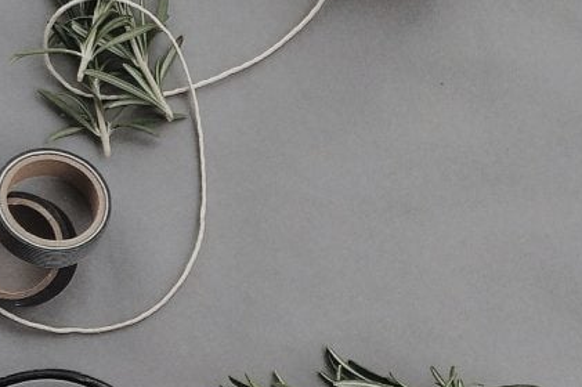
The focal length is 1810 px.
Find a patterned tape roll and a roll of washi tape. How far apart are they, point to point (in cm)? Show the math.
Patterned tape roll: at (28, 274), depth ≈ 79.8 cm
Roll of washi tape: at (54, 173), depth ≈ 78.5 cm
Gap across the image ≈ 4.5 cm
Depth gap = 79.8 - 78.5 = 1.3 cm
Straight-line distance = √(gap across the image² + depth gap²) = √(4.5² + 1.3²) = 4.7 cm
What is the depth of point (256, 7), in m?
0.823
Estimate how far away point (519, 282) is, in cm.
81.7
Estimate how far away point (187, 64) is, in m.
0.816
